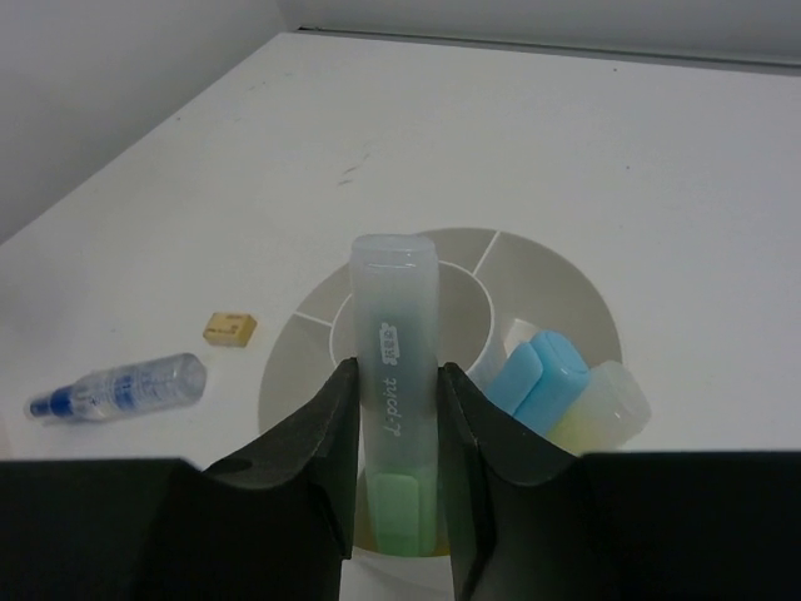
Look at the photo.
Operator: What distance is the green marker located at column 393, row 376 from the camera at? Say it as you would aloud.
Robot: one hundred thirty-five millimetres
